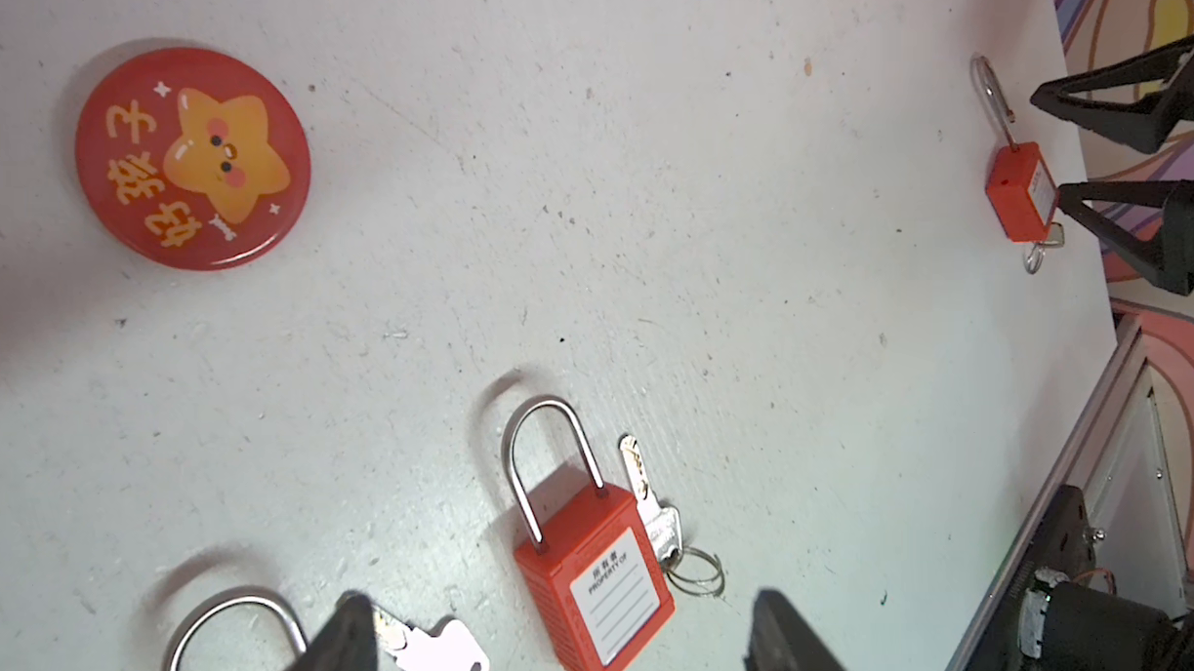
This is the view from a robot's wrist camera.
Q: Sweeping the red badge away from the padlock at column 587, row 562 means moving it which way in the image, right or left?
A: left
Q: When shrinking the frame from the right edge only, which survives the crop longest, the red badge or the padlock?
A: the red badge
